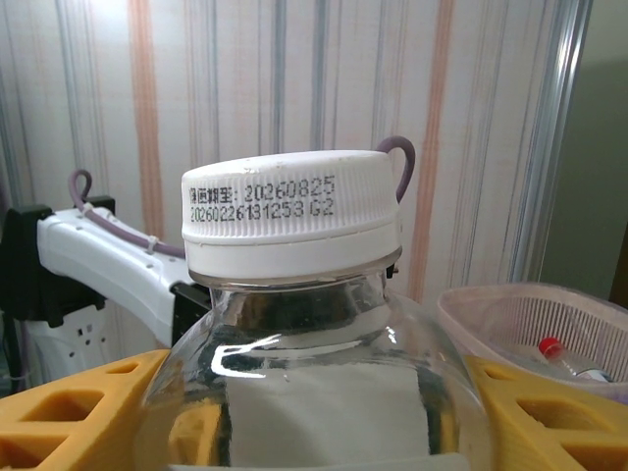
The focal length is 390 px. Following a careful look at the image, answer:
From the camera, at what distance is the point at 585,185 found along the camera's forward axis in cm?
209.9

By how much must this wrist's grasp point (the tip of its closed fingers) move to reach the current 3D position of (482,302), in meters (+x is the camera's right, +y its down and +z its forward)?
(0.266, 0.075, 0.508)

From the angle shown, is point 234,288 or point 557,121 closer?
point 234,288

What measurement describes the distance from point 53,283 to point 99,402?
376mm

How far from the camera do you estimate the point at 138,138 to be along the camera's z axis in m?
0.67

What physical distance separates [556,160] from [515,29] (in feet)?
0.87

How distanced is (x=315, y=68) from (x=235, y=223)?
2.215 feet

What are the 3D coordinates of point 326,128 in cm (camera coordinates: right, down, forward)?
(2.7, -19.4, 71.4)

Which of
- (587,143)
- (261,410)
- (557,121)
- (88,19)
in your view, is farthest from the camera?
(587,143)

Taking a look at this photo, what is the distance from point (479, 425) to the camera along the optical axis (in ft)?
0.25

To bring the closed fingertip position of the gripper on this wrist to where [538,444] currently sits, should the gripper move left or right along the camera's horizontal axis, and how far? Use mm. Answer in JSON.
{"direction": "right", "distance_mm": 34}

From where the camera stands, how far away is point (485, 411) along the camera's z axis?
0.246 ft

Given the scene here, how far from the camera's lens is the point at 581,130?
2158mm

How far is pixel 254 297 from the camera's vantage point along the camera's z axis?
77mm

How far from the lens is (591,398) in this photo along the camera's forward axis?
0.07 meters

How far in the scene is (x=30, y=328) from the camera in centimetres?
38.9

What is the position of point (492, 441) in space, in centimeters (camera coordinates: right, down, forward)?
(3.4, 4.0, 7.3)

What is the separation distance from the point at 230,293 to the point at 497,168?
82.4cm

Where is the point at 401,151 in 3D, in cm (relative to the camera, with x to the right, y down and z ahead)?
(17.4, -15.7, 74.6)

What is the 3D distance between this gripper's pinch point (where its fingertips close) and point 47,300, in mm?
381

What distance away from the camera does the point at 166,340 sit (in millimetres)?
282

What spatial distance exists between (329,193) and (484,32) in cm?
80.1

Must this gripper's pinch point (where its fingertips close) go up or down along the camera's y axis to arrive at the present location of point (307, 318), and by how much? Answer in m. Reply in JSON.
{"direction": "up", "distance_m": 0.017}

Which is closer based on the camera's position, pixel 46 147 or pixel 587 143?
pixel 46 147

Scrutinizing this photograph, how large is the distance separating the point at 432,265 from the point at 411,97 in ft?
1.13

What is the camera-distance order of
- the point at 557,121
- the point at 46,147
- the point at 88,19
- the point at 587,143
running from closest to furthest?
the point at 88,19 → the point at 46,147 → the point at 557,121 → the point at 587,143

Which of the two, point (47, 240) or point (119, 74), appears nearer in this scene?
point (47, 240)
